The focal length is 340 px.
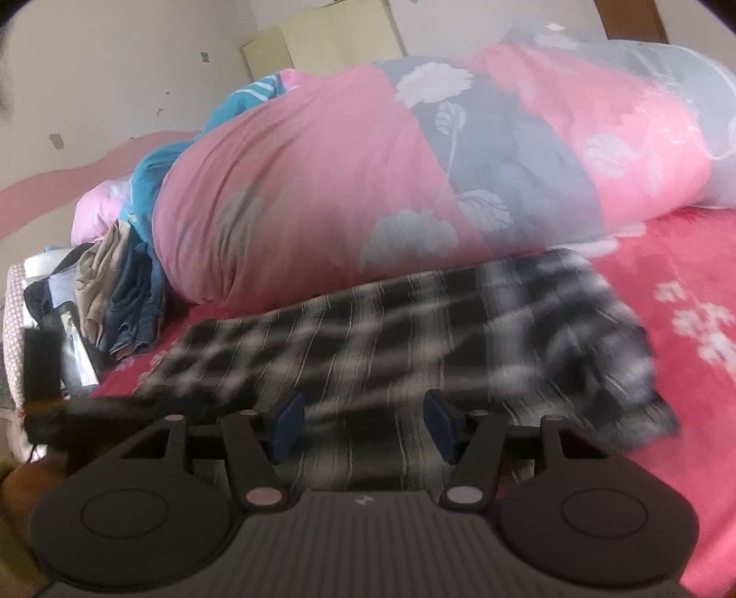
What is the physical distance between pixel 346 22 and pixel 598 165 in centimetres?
212.8

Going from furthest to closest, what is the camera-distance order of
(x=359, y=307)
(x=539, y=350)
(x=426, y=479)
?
(x=359, y=307), (x=539, y=350), (x=426, y=479)

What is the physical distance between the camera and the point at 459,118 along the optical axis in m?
0.32

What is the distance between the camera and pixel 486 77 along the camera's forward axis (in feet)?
1.12

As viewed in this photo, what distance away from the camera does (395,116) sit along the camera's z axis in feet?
1.13

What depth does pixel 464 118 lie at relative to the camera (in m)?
0.31

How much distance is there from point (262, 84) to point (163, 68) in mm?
1432

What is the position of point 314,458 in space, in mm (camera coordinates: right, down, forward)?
(-32, 93, 199)

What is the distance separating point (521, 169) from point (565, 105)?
112 millimetres

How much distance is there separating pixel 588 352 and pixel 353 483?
0.15 meters

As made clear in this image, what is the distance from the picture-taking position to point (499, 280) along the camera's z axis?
27.5 centimetres

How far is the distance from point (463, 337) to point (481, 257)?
0.466 feet

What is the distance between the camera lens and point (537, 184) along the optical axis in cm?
29.5

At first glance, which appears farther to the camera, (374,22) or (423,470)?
(374,22)

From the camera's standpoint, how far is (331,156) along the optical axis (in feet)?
1.16

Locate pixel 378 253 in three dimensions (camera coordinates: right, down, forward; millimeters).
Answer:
(13, -61, 366)

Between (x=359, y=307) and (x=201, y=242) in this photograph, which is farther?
(x=201, y=242)

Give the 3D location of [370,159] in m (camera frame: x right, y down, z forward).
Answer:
(0.004, -0.160, 0.341)

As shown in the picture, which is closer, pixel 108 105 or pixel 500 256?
pixel 500 256

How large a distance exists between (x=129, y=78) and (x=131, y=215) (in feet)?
4.15

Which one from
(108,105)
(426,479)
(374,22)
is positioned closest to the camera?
(426,479)

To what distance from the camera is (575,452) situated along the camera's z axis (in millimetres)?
70

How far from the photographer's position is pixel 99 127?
93.9 centimetres
